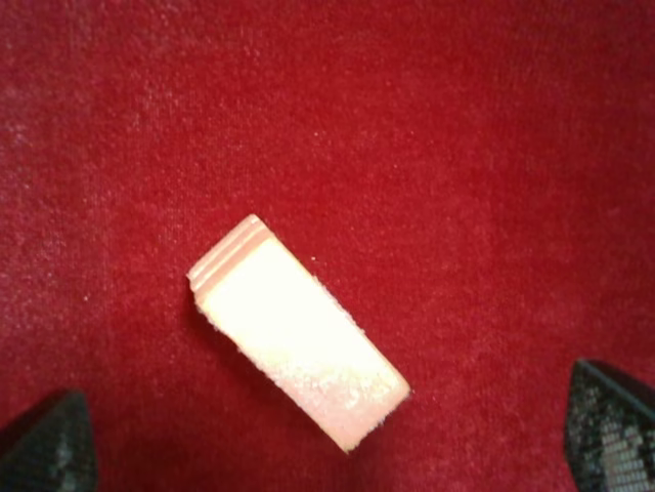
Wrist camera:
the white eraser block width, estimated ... 27 mm
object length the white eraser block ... 70 mm
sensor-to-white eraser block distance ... 158 mm
